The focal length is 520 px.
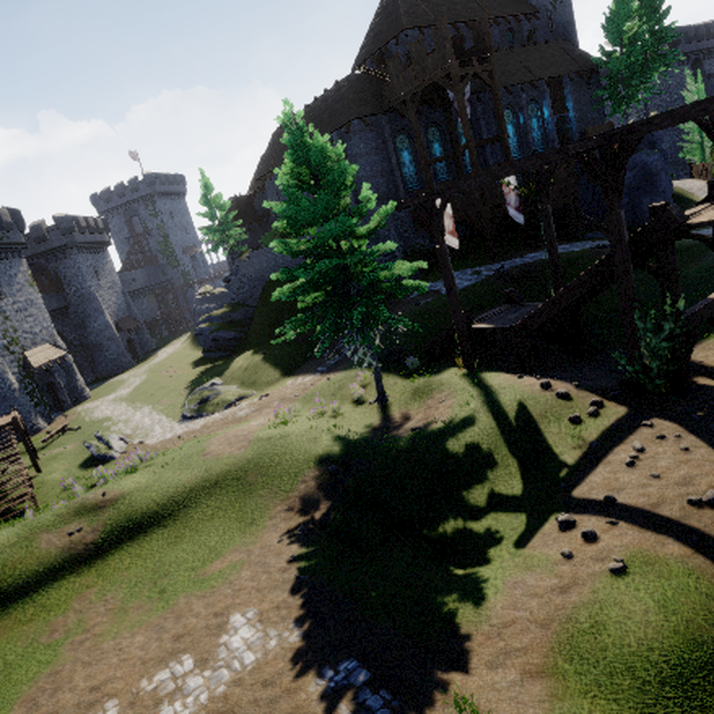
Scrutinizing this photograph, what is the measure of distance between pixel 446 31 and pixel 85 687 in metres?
32.7

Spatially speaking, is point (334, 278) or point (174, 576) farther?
point (334, 278)

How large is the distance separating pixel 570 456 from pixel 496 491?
1.92 m

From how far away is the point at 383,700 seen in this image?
7993 mm

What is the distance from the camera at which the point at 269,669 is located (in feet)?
30.7

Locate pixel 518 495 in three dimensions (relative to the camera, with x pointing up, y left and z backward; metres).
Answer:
(-3.24, -3.68, -12.60)

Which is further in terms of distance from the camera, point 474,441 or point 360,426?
point 360,426

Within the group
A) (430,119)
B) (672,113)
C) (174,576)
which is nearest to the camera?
(672,113)

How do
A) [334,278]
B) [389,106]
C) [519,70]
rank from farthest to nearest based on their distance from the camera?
[519,70], [389,106], [334,278]

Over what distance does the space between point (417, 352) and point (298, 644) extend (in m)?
15.5

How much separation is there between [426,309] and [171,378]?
976 inches

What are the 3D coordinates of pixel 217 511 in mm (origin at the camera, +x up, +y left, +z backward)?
(-4993, 4576, -16319)

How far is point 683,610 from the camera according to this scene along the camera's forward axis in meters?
8.20

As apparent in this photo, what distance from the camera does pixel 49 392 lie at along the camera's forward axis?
41.4 metres

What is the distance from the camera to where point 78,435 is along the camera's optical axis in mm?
32147

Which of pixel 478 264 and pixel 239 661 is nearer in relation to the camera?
pixel 239 661

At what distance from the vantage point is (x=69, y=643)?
11.9 meters

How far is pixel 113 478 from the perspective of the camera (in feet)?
66.6

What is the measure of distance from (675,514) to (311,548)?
7.78 meters

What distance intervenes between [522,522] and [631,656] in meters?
3.93

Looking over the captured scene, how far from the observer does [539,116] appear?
4473 cm

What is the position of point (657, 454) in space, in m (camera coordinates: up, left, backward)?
(-2.13, -6.44, -12.07)

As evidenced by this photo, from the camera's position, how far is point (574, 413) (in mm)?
14522
